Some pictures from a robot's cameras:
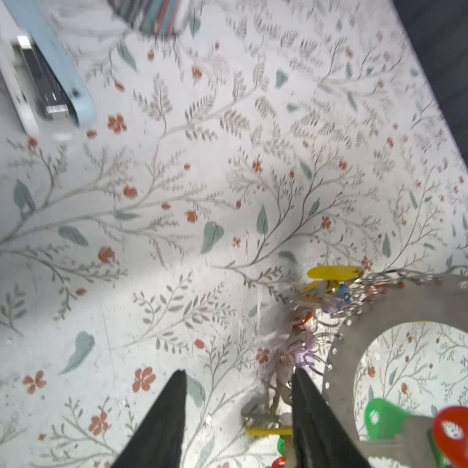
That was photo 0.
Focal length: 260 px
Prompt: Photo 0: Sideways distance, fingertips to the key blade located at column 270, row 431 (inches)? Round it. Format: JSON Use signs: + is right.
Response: {"right_in": 1}

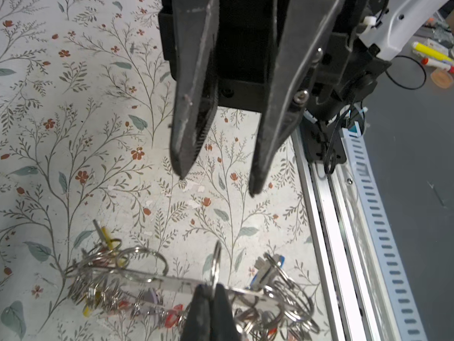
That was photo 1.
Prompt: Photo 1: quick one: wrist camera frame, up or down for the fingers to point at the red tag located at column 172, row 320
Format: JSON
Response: {"estimate": "down"}

